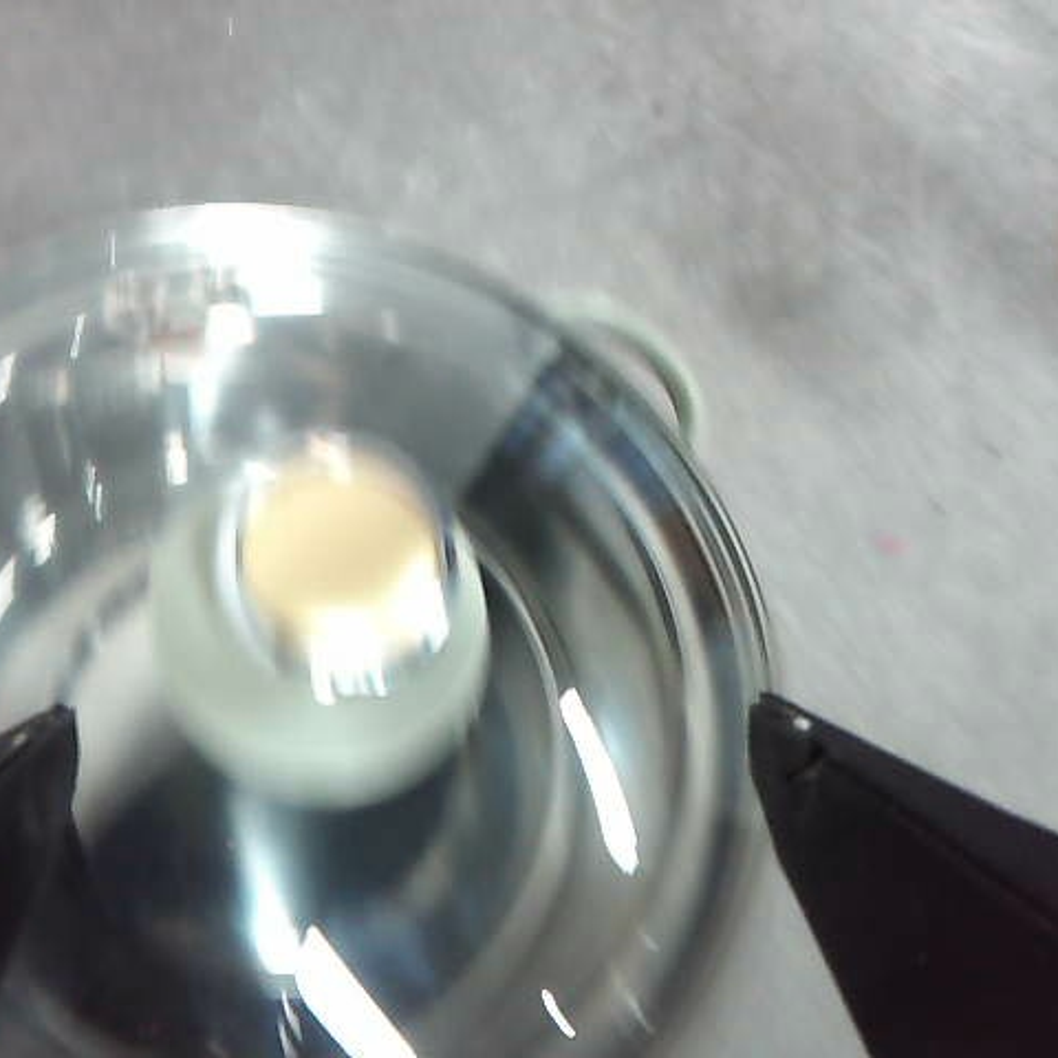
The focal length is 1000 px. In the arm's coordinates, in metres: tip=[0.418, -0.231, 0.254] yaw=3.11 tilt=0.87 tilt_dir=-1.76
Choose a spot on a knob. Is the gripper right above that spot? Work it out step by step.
Knob: at (322, 607)
Going straight down, the gripper lands at: (303, 929)
Error right in the picture ≈ -0.010 m
Error up in the picture ≈ 0.035 m
Picture right, in the arm's axes = (cos(yaw), sin(yaw)) = (cos(3.11), sin(3.11)) = (-1.000, 0.032)
Picture up, in the arm's axes = (-sin(yaw), cos(yaw)) = (-0.032, -1.000)
Move = error right * picture right + error up * picture up = -0.010 * (-1.000, 0.032) + 0.035 * (-0.032, -1.000) = (0.009, -0.035) m
Target = tip + move = (0.418, -0.231) + (0.009, -0.035) = (0.427, -0.266) m
Distance to move = sqrt(0.009^2 + (-0.035)^2) = 0.036 m
Lined up (within 0.02 m)? 0.036 >= 0.02, so no
